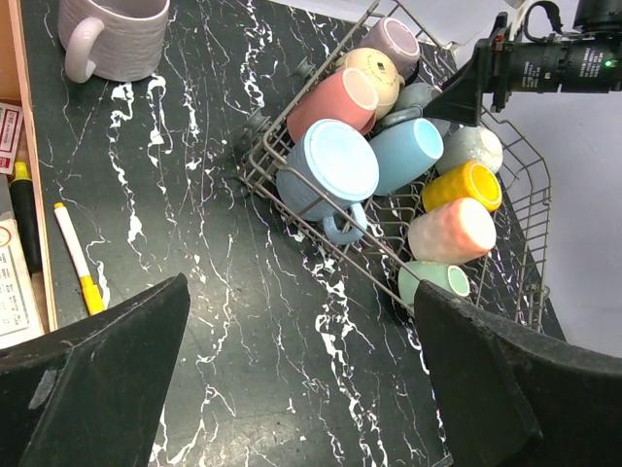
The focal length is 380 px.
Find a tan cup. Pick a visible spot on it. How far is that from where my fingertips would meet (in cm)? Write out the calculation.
Where the fingertips would meet: pixel (299, 284), depth ≈ 14.9 cm
Tan cup: pixel (372, 62), depth ≈ 50.5 cm
Ahead = object depth − fingertip depth = 50.5 − 14.9 = 35.6 cm
Right of the fingertips ≈ 9.4 cm
Down from the fingertips ≈ -25.0 cm
Total distance = √(ahead² + right² + down²) = √(35.6² + 9.4² + (-25.0)²) = 44.5 cm
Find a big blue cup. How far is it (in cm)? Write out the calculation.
Position in the image: (409, 146)
Opposite edges: (389, 129), (415, 179)
Size in pixels = √((415 − 389)² + (179 − 129)²) = 56 px
True size ≈ 7.6 cm
Depth = focal length × true size ÷ size in pixels = 380 × 7.6 ÷ 56 = 51.6 cm
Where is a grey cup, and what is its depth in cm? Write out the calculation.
Position in the image: (111, 38)
Opposite edges: (60, 41), (162, 41)
Size in pixels = 162 − 60 = 102 px
True size ≈ 10.1 cm
Depth = focal length × true size ÷ size in pixels = 380 × 10.1 ÷ 102 = 37.6 cm
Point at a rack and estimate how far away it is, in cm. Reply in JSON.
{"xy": [508, 287], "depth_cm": 67.6}
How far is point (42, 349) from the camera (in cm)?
7.7
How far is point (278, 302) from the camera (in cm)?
43.3
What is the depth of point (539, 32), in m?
0.752
